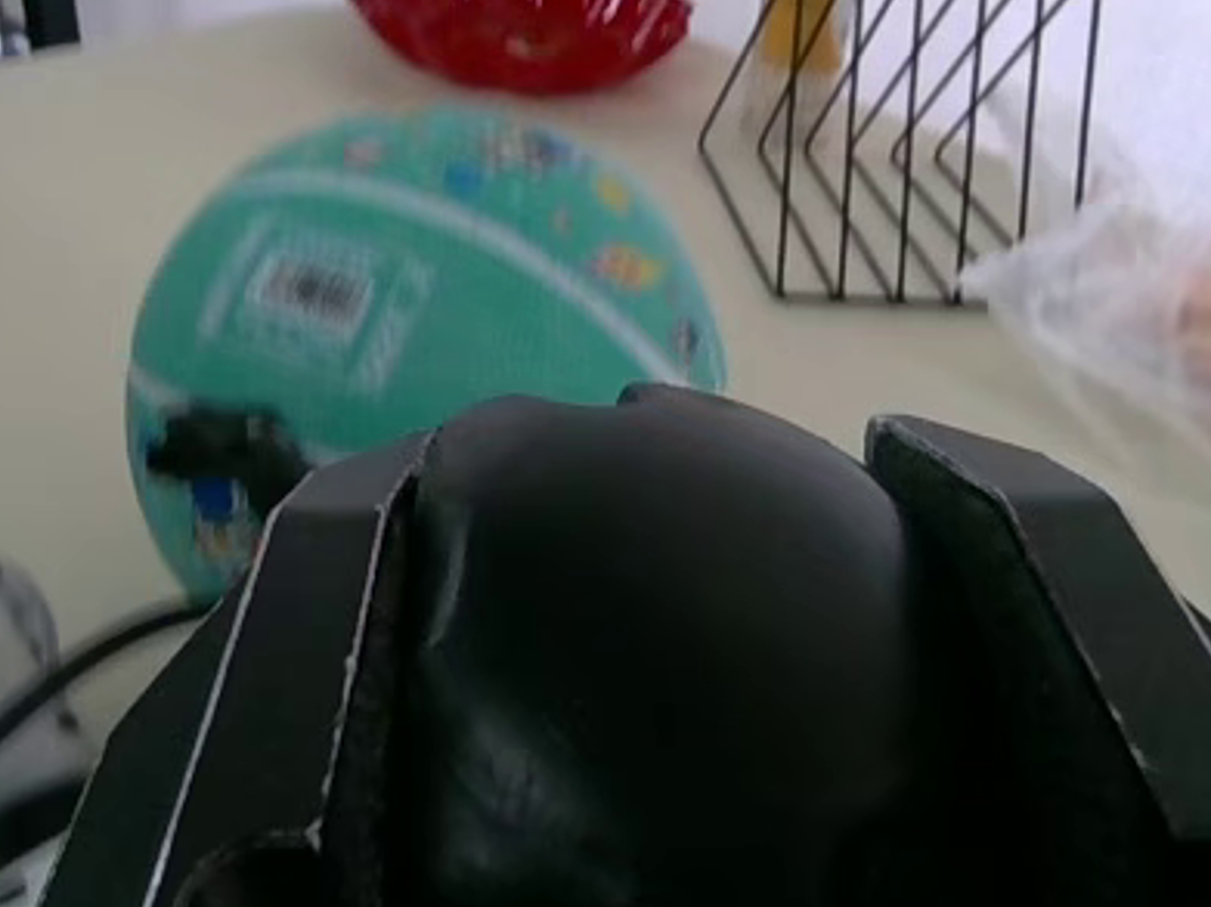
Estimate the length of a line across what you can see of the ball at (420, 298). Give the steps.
Actual size ≈ 14.8 cm
Opposite edges: (128, 417), (654, 204)
Size in the image = sqrt((654 - 128)^2 + (417 - 204)^2) = 567 px
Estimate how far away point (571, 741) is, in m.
0.063
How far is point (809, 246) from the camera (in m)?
0.646
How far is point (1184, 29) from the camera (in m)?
0.767
